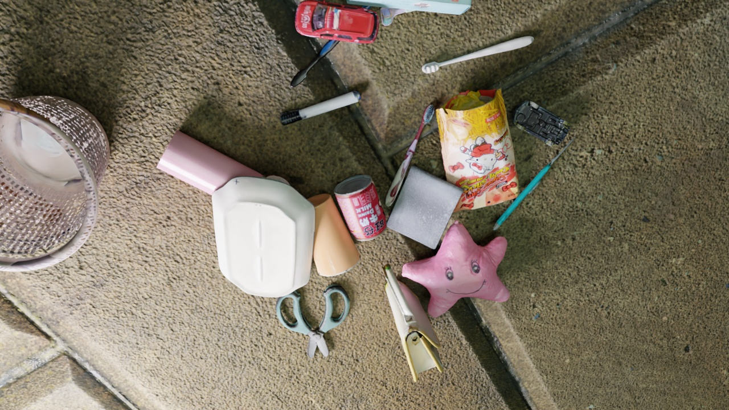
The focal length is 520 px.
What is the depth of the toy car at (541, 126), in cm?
86.1
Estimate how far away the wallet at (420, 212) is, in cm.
88.8
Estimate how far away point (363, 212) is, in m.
0.83
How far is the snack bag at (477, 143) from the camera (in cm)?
86.1
